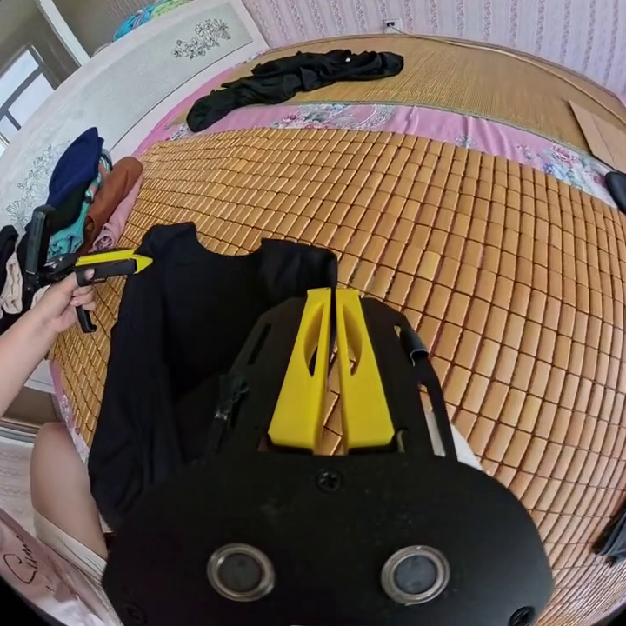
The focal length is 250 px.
> closer one? the surface at (417, 418) / the surface at (482, 437)
Return JSON.
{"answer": "surface at (417, 418)"}
> Now find how far the surface at (189, 180) is from the surface at (466, 133). [centimetres] Return JSON.
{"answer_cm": 68.6}
> The surface at (466, 133) closer than 20 centimeters to the lens? Return JSON.
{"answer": false}
> So how far is the surface at (437, 191) from the surface at (221, 243)? [centimetres] Return JSON.
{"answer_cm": 38.6}
> Which is nearer in depth, the surface at (221, 243) or the surface at (302, 109)? Return JSON.
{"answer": "surface at (221, 243)"}
